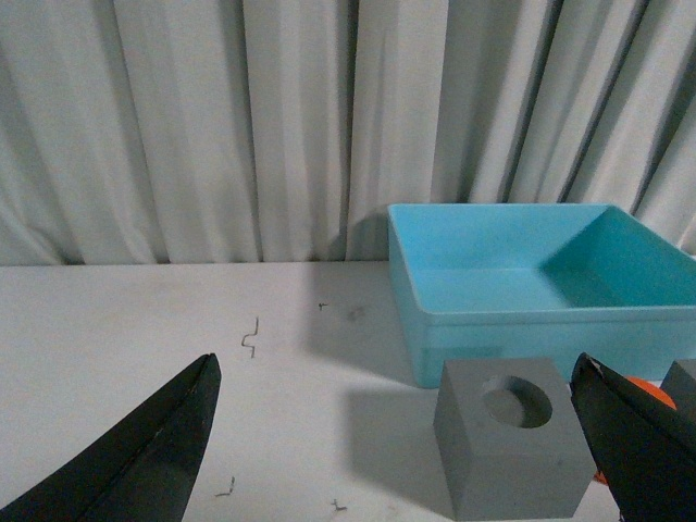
Depth-wise, how much farther is the point at (177,321) than the point at (431,461)? Use millimeters. Tell me briefly.
Answer:
About 158mm further away.
ok so the point at (103,413) and the point at (162,501), which one is further away from the camera in this shot
Answer in a sentence.
Answer:
The point at (103,413) is further.
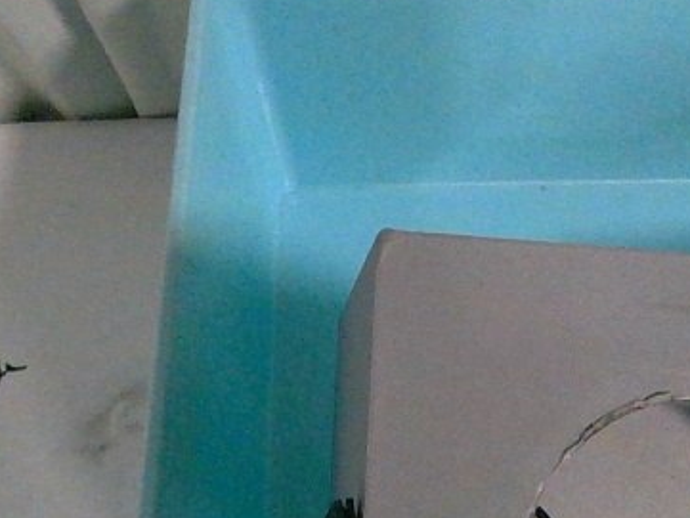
Depth-wise, how much farther is the point at (625,228) than the point at (627,33)? Use millimeters. Tell me briefly.
Answer:
About 51mm further away.
ok so the point at (270,159) and the point at (190,467), which one is further away from the camera in this shot
Answer in a sentence.
Answer:
The point at (270,159) is further.
